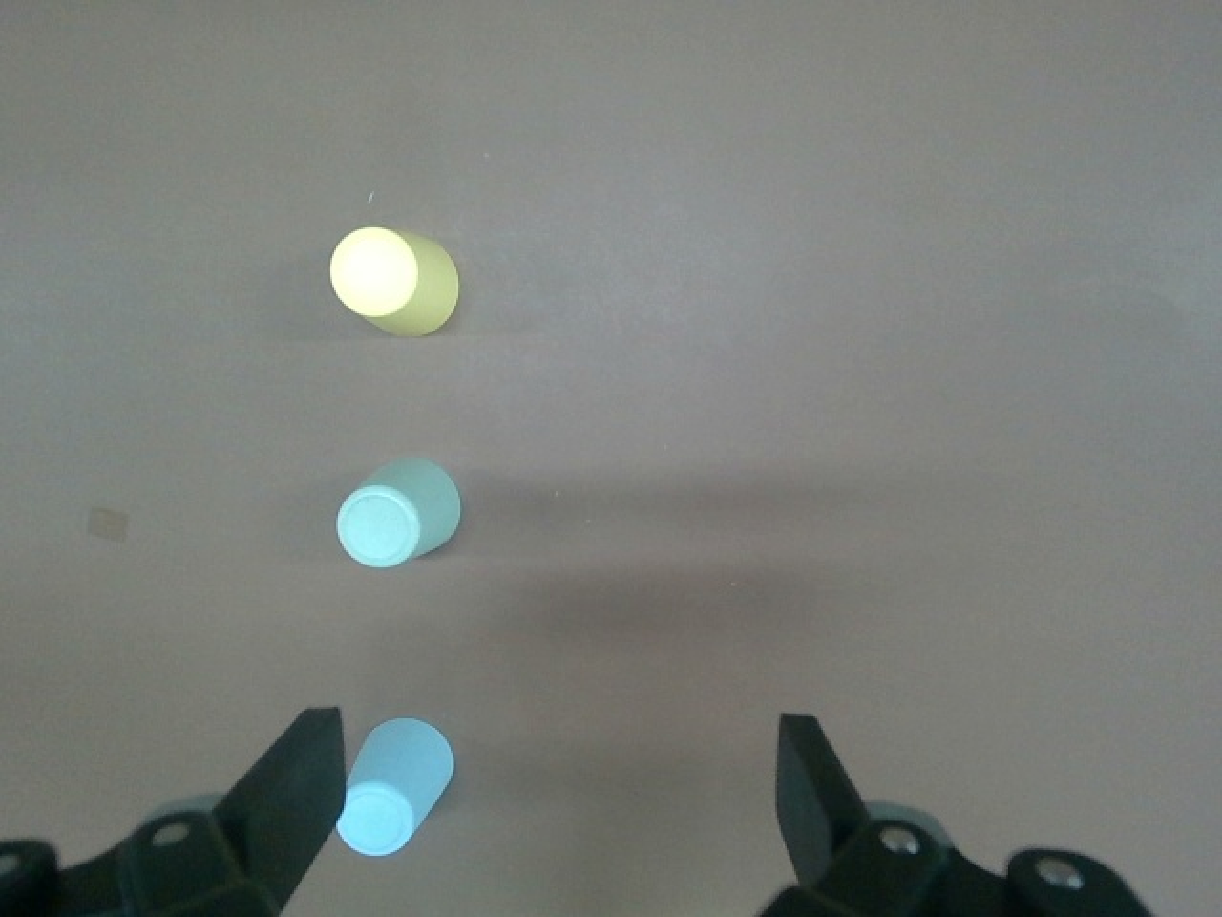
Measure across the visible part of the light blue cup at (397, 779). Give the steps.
Real size: about 10.5 cm
Endpoints: (361, 853), (425, 723)
Size in pixels = sqrt((425 - 361)^2 + (853 - 723)^2) = 145 px
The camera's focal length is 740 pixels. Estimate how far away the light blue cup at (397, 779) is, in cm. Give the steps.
Distance = focal length * real size / size in pixels = 740 * 10.5 / 145 = 53.6 cm
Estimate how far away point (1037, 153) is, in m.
0.54
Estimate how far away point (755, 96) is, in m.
0.54
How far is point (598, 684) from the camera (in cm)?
59.1
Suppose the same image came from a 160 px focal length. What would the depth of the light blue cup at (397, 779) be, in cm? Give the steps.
Distance = focal length * real size / size in pixels = 160 * 10.5 / 145 = 11.6 cm
